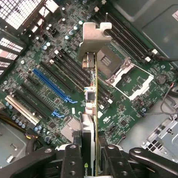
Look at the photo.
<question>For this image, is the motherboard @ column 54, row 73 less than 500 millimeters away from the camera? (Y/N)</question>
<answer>Y</answer>
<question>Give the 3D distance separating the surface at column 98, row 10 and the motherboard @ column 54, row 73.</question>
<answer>156 millimeters</answer>
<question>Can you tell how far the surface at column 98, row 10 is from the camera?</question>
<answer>302 millimeters</answer>
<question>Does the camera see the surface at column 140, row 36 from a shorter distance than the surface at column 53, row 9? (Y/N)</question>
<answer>N</answer>
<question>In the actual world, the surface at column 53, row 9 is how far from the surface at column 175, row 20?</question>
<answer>208 millimeters</answer>
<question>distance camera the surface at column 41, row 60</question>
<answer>308 millimeters</answer>
